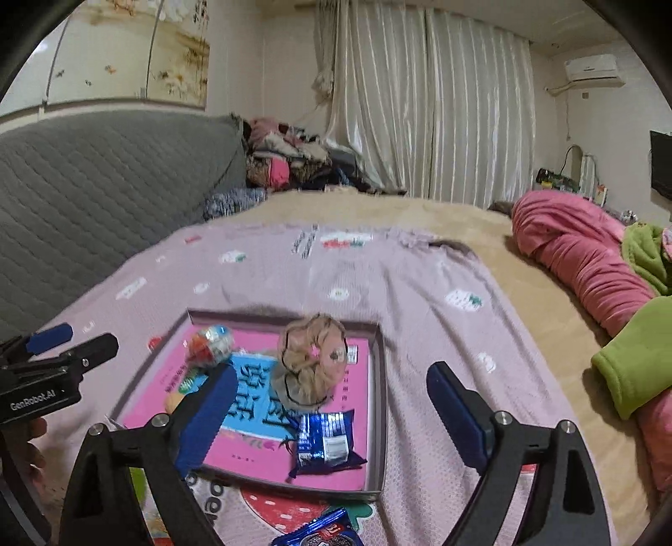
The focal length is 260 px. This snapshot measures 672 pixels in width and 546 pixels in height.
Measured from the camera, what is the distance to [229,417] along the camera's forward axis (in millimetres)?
248

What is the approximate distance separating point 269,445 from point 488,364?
0.959 feet

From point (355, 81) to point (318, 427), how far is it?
106.32 inches

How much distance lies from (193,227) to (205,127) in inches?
28.41

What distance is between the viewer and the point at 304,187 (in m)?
1.673

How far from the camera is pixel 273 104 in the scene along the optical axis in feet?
6.835

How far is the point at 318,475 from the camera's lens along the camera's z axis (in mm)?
196

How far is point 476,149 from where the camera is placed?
2027 millimetres

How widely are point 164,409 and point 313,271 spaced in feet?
1.226

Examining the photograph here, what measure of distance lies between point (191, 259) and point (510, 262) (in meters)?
0.880

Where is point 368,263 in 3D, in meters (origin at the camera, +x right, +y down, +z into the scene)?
(0.076, -0.064, 0.549)

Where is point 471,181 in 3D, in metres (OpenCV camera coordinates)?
(1.415, -1.159, 2.208)

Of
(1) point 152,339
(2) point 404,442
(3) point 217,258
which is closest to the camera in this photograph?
(2) point 404,442

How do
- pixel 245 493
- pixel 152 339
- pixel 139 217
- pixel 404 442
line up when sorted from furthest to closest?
pixel 139 217, pixel 152 339, pixel 404 442, pixel 245 493

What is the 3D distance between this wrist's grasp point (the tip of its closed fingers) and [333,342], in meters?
0.156

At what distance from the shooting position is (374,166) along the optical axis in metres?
2.246

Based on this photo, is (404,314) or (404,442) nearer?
(404,442)

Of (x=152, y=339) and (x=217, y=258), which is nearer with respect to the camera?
(x=152, y=339)

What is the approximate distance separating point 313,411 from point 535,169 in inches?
128.63

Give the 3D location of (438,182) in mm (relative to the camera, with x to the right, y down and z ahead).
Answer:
(1050, -1116, 2261)

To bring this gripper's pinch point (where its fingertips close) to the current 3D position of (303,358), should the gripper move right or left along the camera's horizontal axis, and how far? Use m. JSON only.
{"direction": "left", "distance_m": 0.035}

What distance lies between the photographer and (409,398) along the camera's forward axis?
0.876 feet

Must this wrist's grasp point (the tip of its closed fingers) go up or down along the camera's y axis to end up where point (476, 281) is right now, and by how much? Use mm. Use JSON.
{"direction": "up", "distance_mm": 63}

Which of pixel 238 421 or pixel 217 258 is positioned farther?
pixel 217 258

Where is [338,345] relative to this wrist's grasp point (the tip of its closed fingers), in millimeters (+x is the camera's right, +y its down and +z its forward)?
(4, 21, 152)

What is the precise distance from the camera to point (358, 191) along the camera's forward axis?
192.5 cm

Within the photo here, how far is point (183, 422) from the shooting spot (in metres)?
0.066
